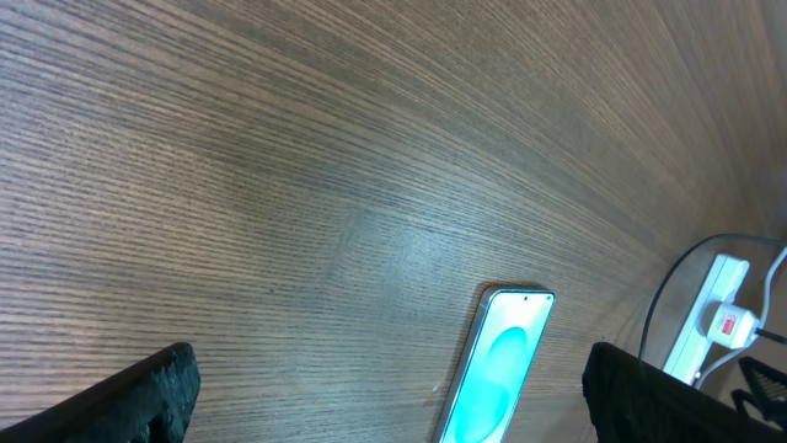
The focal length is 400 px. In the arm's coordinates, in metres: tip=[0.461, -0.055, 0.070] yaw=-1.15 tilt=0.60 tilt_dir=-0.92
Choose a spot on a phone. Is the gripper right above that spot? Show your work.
Phone: at (514, 308)
Going straight down, the gripper lands at: (278, 250)
Offset right in the image ≈ 0.144 m
Offset up in the image ≈ -0.070 m
Image right, in the arm's axes = (cos(yaw), sin(yaw)) = (cos(-1.15), sin(-1.15)) = (0.408, -0.913)
Image up, in the arm's axes = (-sin(yaw), cos(yaw)) = (0.913, 0.408)
Move = offset right × image right + offset up × image up = 0.144 × (0.408, -0.913) + (-0.070) × (0.913, 0.408) = (-0.005, -0.160) m
Goal = tip + move = (0.461, -0.055) + (-0.005, -0.160) = (0.456, -0.215) m
Distance to move = √((-0.005)² + (-0.160)²) = 0.160 m
Lined up (within 0.02 m)? 0.160 ≥ 0.02, so no
